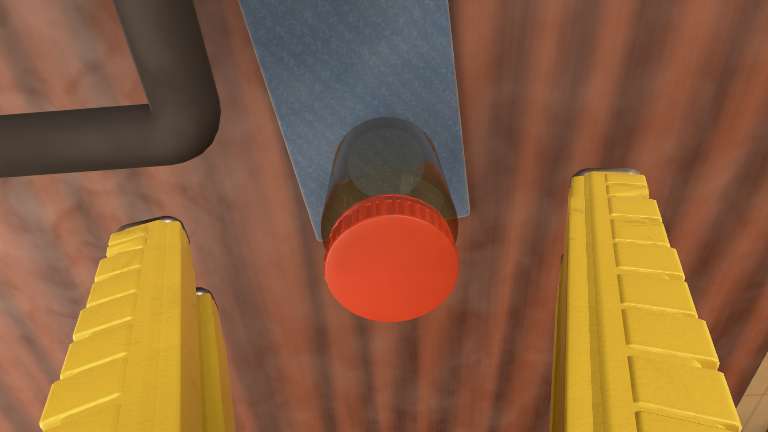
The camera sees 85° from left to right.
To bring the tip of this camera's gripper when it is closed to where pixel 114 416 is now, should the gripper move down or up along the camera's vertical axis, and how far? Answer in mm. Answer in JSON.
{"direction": "down", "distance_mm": 23}

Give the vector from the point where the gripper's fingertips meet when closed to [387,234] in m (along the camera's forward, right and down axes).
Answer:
(0.034, 0.003, -0.003)

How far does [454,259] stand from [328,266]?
5.6 centimetres

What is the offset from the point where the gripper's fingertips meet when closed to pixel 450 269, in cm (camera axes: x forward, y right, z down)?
(4.4, 3.1, 1.3)

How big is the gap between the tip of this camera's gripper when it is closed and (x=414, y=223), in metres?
0.035

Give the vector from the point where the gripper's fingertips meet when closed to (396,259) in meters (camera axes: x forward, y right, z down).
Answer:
(0.041, 0.007, 0.009)

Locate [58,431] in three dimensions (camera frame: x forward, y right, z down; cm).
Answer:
(7.0, -5.4, 3.6)

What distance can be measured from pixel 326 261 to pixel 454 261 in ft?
0.186

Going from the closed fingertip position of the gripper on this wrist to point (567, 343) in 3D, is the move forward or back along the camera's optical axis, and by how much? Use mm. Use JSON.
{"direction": "back", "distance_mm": 71}

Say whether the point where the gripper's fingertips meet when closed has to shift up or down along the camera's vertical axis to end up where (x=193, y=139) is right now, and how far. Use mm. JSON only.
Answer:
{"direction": "up", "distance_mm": 41}

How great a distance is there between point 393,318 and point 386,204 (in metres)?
0.058

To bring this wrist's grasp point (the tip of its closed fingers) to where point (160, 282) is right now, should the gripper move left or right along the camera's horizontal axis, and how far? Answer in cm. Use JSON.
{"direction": "left", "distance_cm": 5.4}

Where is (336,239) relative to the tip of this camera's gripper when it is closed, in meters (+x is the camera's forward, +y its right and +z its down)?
(0.035, -0.019, 0.000)

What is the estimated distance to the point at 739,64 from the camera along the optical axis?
27.3cm

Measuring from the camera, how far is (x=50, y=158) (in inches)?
6.60

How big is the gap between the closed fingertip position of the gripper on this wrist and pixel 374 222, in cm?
3.2

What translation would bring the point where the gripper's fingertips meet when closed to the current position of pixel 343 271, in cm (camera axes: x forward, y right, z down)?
(4.3, -1.7, 1.4)

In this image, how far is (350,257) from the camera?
18.6 centimetres

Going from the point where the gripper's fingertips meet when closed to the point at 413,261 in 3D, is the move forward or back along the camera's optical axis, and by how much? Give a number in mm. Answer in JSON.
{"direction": "forward", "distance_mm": 41}

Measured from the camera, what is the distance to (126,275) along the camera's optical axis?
107mm
